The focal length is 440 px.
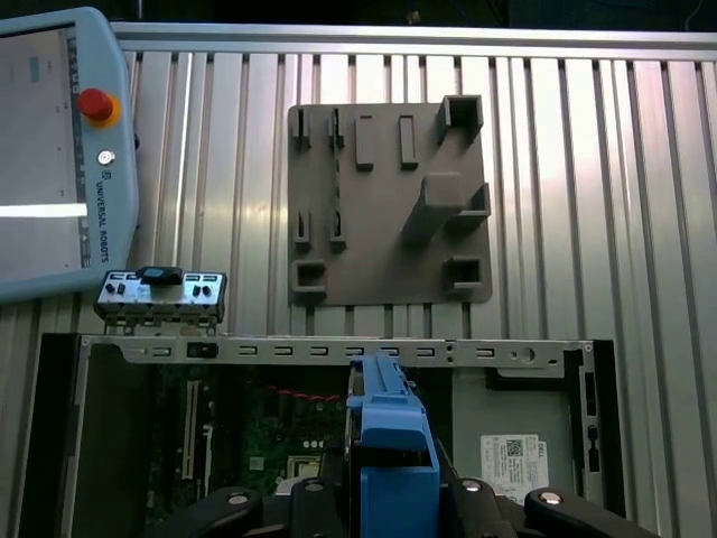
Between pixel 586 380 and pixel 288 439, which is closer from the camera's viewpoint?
pixel 586 380

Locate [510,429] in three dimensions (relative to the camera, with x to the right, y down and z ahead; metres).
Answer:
(0.098, 0.100, 0.284)

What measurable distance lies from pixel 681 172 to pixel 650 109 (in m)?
0.079

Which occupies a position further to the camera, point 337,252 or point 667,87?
point 667,87

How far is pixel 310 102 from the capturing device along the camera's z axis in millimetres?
486

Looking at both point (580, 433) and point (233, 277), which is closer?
point (580, 433)

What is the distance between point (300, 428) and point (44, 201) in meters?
0.334

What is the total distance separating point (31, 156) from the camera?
43.7 centimetres

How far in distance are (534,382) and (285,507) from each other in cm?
22.2

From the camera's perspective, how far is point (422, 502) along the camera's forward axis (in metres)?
0.112

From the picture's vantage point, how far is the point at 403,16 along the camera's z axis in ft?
4.621

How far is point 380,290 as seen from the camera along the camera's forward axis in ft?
1.467

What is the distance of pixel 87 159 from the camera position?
0.428m

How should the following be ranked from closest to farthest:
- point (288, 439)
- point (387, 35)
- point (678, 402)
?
point (288, 439) < point (678, 402) < point (387, 35)

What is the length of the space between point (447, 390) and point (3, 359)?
0.435 metres

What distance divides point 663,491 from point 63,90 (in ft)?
2.370

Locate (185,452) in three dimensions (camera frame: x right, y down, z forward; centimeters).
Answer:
(-15.7, 16.0, 39.7)

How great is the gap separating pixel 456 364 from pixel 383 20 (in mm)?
1425

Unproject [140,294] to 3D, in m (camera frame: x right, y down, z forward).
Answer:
(-0.157, 0.014, 0.317)

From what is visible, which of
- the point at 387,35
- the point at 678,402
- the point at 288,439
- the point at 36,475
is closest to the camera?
the point at 36,475

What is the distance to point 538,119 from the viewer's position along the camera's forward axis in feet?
1.608

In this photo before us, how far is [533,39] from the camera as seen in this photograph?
0.504 m

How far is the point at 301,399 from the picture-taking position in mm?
420
